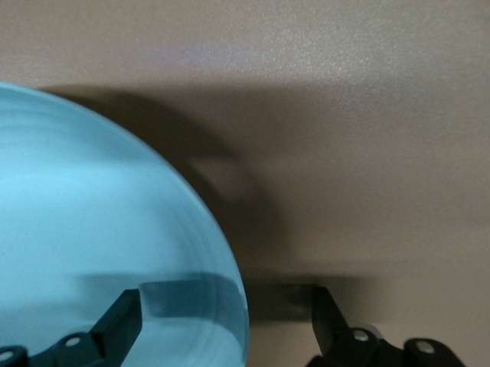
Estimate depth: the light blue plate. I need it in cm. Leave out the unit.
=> 13.7
